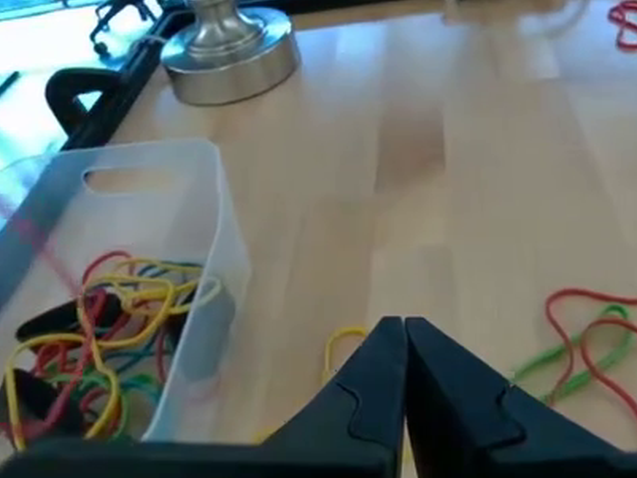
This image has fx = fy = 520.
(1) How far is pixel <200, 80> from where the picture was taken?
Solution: 449 mm.
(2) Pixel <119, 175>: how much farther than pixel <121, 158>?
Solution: 116 mm.
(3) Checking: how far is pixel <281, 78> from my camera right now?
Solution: 463 mm.
